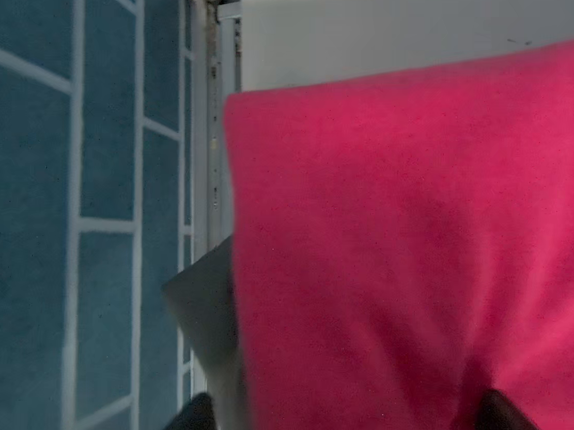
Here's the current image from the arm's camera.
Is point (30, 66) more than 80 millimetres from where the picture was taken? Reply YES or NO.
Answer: YES
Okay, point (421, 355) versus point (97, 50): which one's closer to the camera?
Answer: Point (421, 355)
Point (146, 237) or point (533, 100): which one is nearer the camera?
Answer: Point (533, 100)
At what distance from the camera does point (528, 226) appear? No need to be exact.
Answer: Approximately 82 millimetres
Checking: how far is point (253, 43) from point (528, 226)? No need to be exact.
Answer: Approximately 188 millimetres
